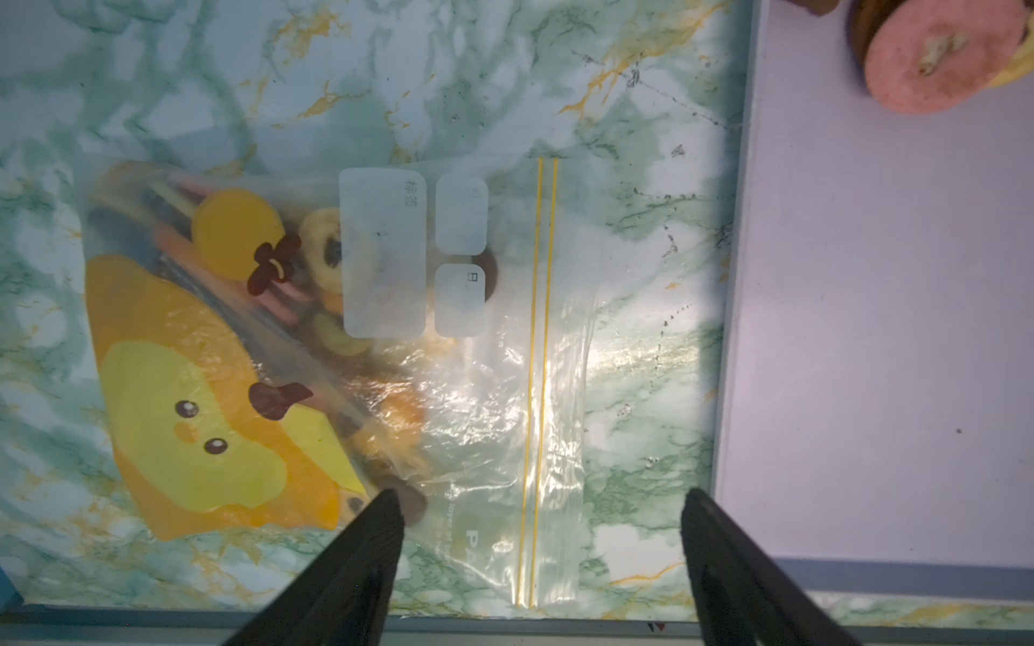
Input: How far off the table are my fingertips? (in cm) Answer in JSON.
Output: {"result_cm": 7.4}
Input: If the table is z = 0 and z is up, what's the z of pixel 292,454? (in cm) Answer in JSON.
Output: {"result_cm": 2.0}
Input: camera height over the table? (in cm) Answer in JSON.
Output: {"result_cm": 14.8}
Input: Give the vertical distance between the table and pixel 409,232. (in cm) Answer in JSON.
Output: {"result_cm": 1.8}
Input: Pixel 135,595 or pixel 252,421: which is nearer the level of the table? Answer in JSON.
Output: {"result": "pixel 135,595"}
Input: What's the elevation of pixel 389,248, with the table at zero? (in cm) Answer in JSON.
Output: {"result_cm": 2.1}
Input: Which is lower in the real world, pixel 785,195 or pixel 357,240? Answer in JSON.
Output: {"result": "pixel 785,195"}
